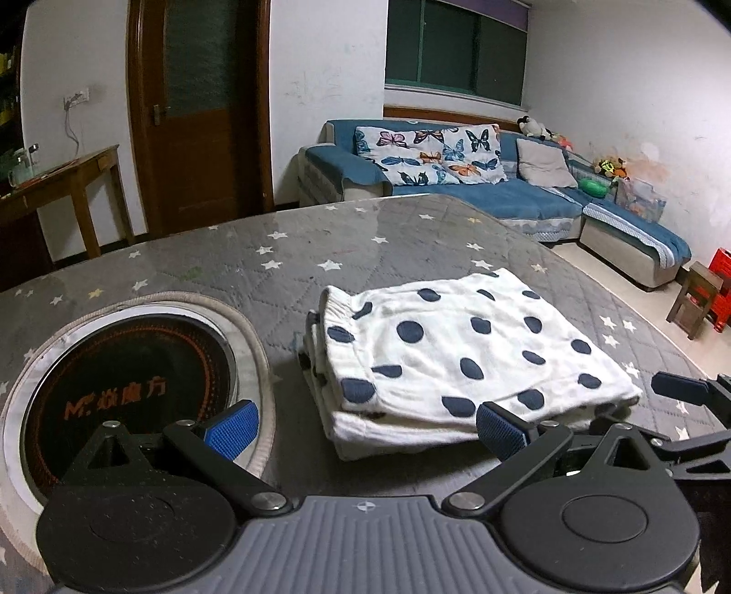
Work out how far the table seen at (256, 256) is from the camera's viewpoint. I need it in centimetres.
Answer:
~42.7 centimetres
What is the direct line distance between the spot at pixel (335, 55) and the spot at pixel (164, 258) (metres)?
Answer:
~2.002 metres
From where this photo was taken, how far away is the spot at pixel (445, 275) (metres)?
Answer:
~0.391 metres
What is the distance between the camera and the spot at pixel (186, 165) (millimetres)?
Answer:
~1866 millimetres
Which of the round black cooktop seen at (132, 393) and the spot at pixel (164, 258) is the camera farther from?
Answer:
the spot at pixel (164, 258)
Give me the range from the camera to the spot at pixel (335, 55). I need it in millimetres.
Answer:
~1644 millimetres
